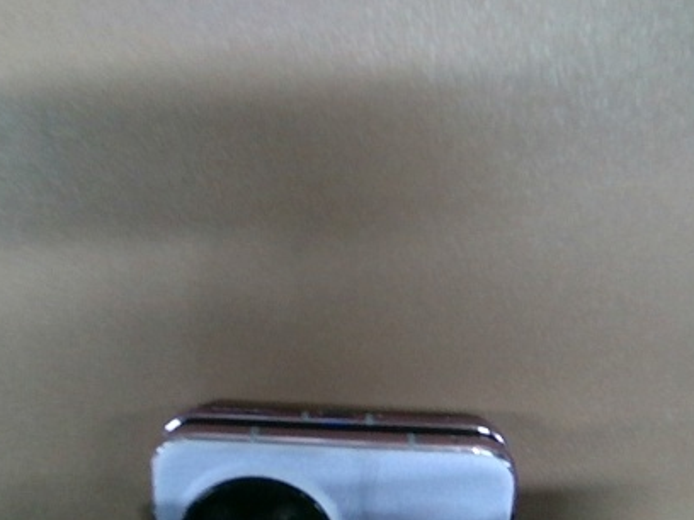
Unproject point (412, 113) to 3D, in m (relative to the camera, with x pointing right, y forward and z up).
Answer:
(0.013, 0.131, 0.029)

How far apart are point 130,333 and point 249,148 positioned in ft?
0.16

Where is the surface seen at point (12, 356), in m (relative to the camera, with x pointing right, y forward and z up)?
(-0.073, 0.144, -0.021)

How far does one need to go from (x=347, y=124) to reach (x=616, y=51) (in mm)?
53

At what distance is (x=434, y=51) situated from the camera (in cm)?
12.8

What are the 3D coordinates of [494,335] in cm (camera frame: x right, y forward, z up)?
(3.1, 13.9, -1.6)

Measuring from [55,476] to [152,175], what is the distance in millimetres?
74

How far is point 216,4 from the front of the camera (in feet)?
0.42

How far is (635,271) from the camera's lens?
0.443ft

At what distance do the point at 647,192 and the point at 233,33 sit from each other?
87 millimetres

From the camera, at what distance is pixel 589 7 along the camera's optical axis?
4.94 inches

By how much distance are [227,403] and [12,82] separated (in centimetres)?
7.8

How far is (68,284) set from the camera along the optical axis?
0.14m

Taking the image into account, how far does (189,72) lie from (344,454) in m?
0.08

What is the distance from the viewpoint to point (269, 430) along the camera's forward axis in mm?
135

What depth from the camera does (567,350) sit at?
0.14m

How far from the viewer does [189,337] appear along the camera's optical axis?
0.14 m

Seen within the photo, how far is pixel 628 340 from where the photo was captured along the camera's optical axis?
0.452 ft
